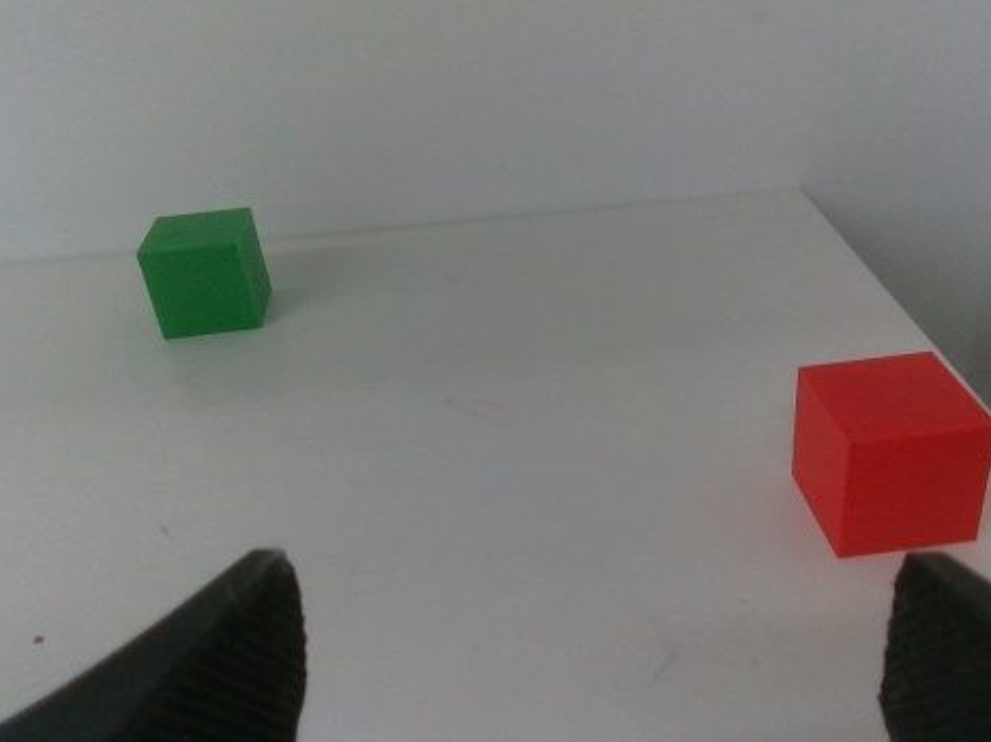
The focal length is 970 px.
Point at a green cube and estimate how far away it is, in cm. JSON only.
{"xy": [204, 273], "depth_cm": 50.8}
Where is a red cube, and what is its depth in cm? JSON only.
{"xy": [891, 453], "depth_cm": 31.5}
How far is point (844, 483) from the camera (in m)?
0.32
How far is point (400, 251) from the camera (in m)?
0.61
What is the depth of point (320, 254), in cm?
61.4
